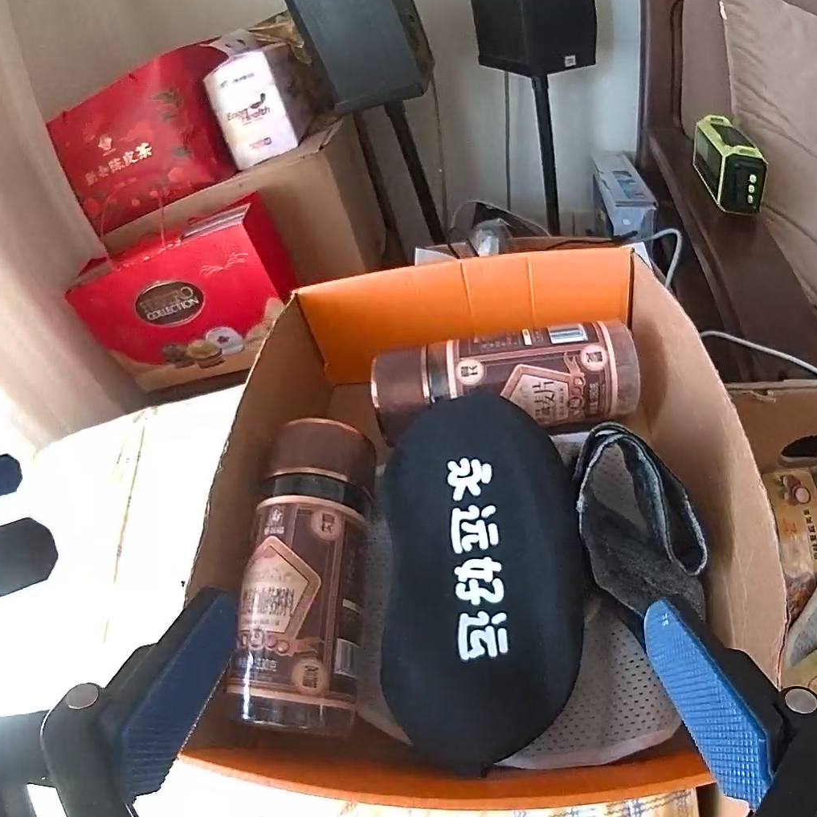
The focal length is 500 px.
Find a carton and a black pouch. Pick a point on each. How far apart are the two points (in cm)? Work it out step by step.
Carton: at (313, 363), depth ≈ 35.4 cm
Black pouch: at (483, 627), depth ≈ 20.2 cm
Gap in the image plane ≈ 17.9 cm
Depth gap = 35.4 - 20.2 = 15.2 cm
Distance = sqrt(gap in the image plane^2 + depth gap^2) = sqrt(17.9^2 + 15.2^2) = 23.5 cm
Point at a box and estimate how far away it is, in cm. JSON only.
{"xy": [188, 305], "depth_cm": 59.2}
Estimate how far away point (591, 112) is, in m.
0.766
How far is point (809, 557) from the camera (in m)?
0.252
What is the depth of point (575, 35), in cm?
53.1
